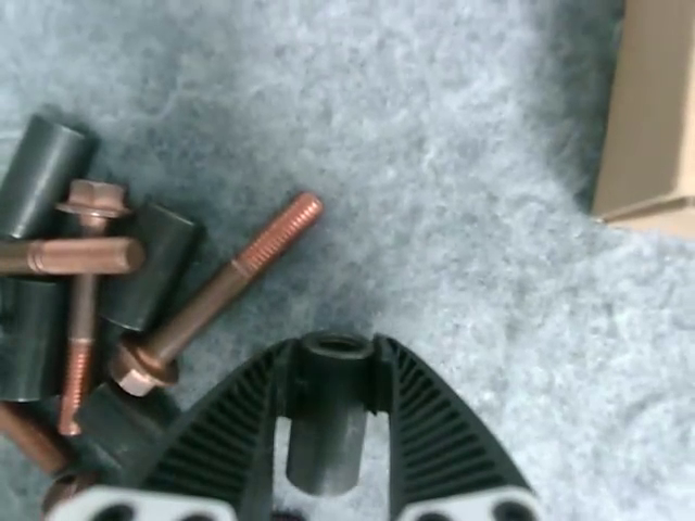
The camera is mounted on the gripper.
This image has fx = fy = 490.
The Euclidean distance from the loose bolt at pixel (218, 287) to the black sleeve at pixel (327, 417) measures 48 millimeters.
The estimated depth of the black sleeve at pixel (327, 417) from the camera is 112 millimeters.
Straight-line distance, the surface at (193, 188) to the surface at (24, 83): 61 millimeters.
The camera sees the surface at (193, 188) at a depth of 142 millimeters.
